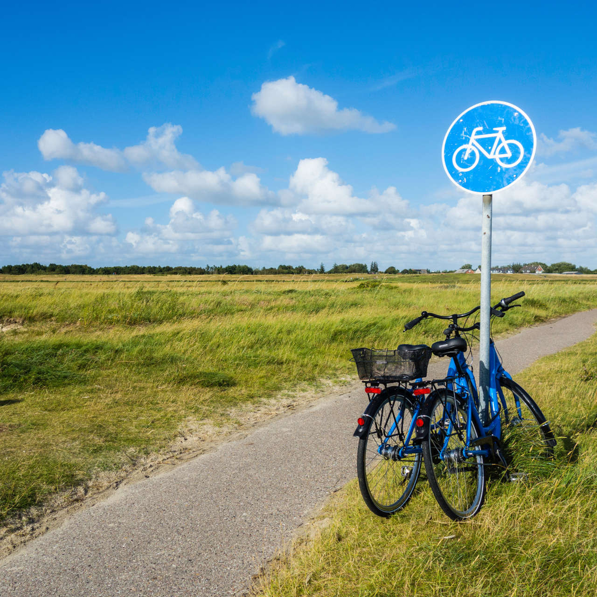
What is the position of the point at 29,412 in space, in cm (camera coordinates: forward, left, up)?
(608, 351, -149)

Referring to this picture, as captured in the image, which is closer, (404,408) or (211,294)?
(404,408)

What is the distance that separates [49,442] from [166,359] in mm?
3822

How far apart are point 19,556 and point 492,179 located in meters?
4.38

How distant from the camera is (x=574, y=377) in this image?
286 inches

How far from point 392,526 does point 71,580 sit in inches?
80.0

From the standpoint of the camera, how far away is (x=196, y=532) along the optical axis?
10.9 ft

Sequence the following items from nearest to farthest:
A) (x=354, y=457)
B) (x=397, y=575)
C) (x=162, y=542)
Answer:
(x=397, y=575) → (x=162, y=542) → (x=354, y=457)

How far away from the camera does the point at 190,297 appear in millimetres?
15859

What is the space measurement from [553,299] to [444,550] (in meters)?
23.9

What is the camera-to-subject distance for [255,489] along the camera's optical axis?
402cm

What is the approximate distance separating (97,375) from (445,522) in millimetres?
6526

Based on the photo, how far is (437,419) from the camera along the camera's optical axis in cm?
337

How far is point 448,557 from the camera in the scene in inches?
104

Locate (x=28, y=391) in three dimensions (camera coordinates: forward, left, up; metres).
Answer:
(7.13, 4.13, -1.42)

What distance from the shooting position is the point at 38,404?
6484mm

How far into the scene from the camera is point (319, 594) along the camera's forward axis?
2520 mm

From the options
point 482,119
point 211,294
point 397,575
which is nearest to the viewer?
point 397,575

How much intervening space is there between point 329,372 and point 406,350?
19.1ft

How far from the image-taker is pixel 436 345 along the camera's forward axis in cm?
368

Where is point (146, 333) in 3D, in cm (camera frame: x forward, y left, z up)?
(1058, 345, -79)

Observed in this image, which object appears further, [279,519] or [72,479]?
[72,479]

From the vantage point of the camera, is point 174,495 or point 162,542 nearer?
point 162,542
